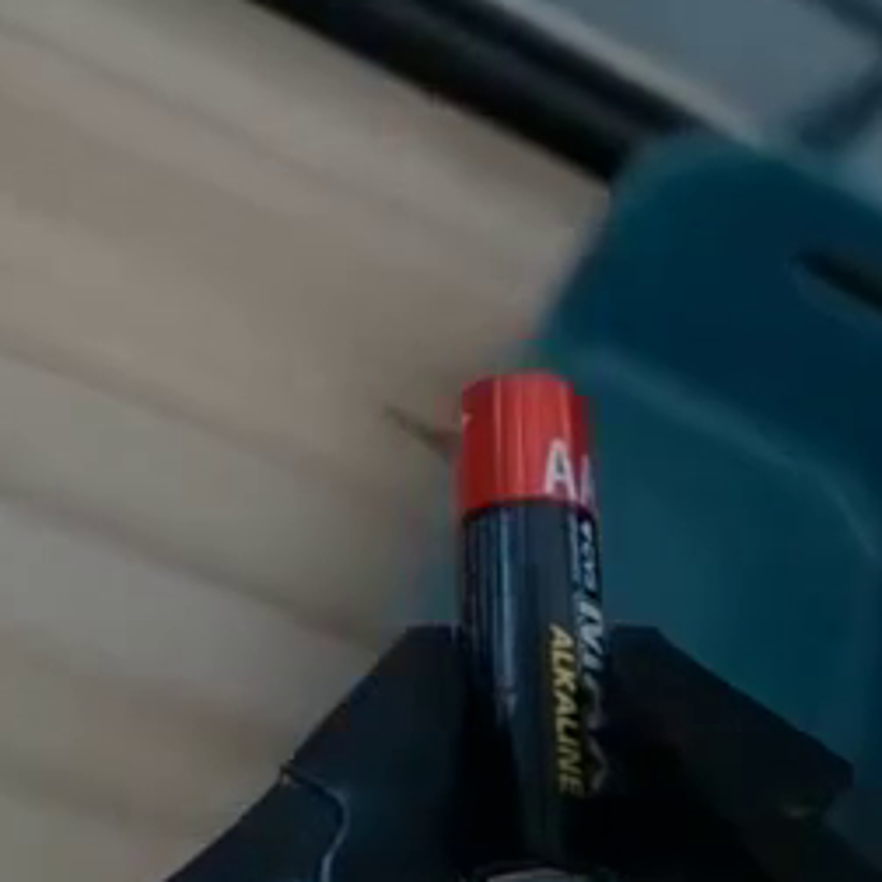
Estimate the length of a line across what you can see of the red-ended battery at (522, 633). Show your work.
Physical span ≈ 1.2 cm
Edge pixels: (463, 635), (603, 631)
Span in pixels = sqrt((603 - 463)^2 + (635 - 631)^2) = 140 px
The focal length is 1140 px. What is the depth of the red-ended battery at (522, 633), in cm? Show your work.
Depth = focal length * physical span / span in pixels = 1140 * 1.2 / 140 = 9.8 cm
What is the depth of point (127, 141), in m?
0.254
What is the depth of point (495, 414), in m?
0.110
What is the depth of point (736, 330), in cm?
25.3
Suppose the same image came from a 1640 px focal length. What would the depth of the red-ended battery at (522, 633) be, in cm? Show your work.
Depth = focal length * physical span / span in pixels = 1640 * 1.2 / 140 = 14.1 cm
